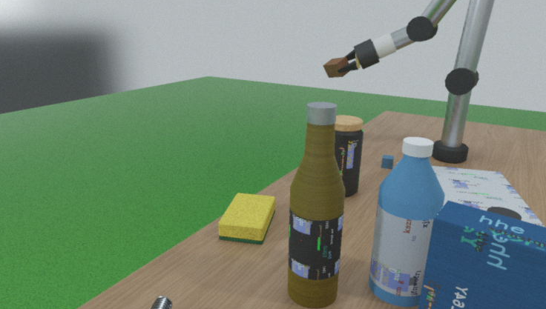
Camera-to-pixel x=343, y=127 range?

25.6 inches

is the bottle @ x=316, y=214 further away than 9 inches from cam
(yes/no)

Yes

what is distance of the cube @ x=387, y=161 to the camera

32.6 inches

Distance of the sponge @ x=247, y=218 from the lens?

22.1 inches

Tell me if pixel x=46, y=276 is nearer to the camera than 80 inches. (yes/no)

Yes

What distance separates pixel x=366, y=230 from the camera?

23.3 inches

does pixel x=499, y=135 exceed 20 inches in distance from the camera
(yes/no)

Yes

